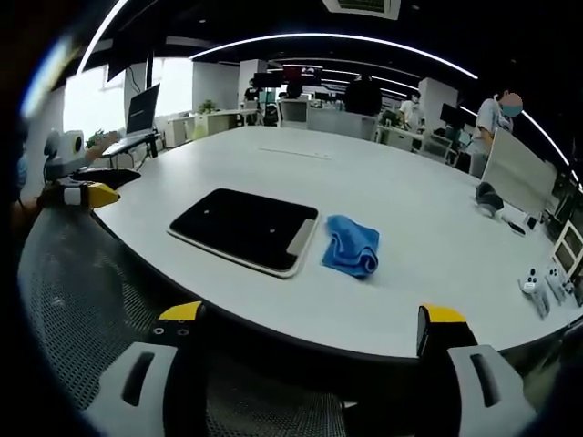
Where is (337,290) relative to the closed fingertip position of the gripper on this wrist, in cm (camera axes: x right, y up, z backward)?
(2.9, -2.4, -7.9)

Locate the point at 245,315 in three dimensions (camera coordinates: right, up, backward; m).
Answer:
(-0.057, -0.095, -0.172)

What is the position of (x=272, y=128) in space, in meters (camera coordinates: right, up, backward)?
(-0.193, 0.613, -1.158)

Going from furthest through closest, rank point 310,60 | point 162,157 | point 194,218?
point 310,60, point 162,157, point 194,218

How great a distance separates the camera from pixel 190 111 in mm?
3858

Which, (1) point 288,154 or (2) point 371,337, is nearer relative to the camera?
(2) point 371,337

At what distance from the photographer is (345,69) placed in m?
4.672

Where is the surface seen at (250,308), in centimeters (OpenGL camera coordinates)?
(-5.4, -9.0, -18.1)

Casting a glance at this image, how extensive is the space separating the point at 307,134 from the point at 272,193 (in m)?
0.778

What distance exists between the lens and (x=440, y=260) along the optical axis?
25.0 centimetres

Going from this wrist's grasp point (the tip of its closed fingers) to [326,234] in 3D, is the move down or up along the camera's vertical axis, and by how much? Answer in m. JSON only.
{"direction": "up", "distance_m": 0.036}

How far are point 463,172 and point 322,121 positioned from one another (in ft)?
3.440

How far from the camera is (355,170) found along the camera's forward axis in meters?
0.558

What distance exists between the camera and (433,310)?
0.082 metres

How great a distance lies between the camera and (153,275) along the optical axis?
19.5 cm

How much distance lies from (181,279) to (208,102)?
4.633 meters

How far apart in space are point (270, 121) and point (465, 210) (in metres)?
4.272

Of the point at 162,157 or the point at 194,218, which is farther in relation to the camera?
the point at 162,157

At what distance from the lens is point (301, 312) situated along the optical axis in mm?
182

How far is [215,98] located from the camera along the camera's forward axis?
4.506 metres

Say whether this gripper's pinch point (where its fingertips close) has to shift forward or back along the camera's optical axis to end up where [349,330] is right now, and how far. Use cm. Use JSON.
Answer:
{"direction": "forward", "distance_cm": 3.9}

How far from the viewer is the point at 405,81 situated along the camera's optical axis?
14.082ft

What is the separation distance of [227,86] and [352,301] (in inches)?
267.35

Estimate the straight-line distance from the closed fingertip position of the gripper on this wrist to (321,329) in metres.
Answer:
0.065

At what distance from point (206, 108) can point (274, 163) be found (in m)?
4.251

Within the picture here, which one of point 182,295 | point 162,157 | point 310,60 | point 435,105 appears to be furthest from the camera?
point 310,60

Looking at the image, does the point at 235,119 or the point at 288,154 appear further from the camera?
the point at 235,119
